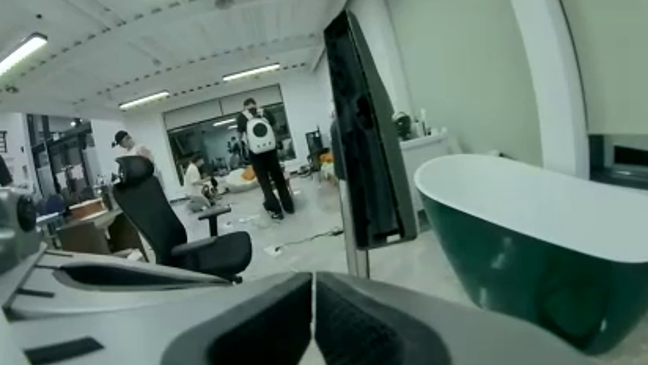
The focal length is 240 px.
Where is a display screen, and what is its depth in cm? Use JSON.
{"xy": [367, 132], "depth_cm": 21.0}
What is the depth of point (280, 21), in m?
3.467
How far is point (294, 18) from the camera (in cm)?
345.3
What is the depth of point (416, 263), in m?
1.453
